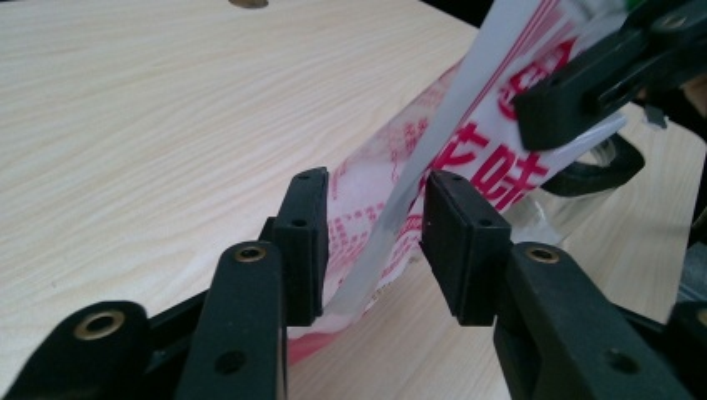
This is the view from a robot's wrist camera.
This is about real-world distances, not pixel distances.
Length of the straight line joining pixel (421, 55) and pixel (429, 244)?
38.5 cm
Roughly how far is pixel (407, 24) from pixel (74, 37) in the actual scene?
38.2 cm
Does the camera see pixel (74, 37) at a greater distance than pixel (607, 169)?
yes
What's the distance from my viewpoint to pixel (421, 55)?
43.6 cm
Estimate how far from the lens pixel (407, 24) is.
49.5 cm
